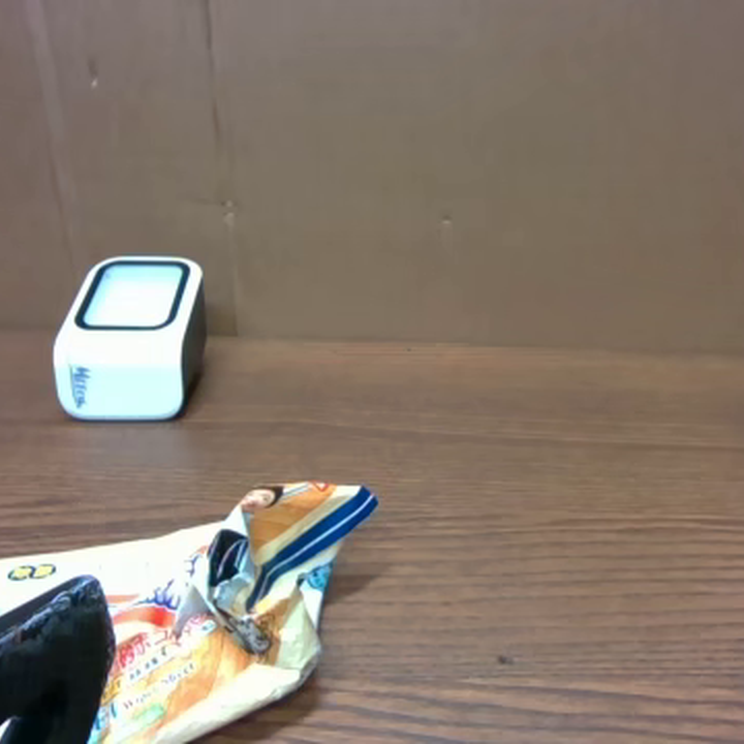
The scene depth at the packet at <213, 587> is 10.8 inches.
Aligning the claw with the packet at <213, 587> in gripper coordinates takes 3.5 inches left and 4.9 inches down.
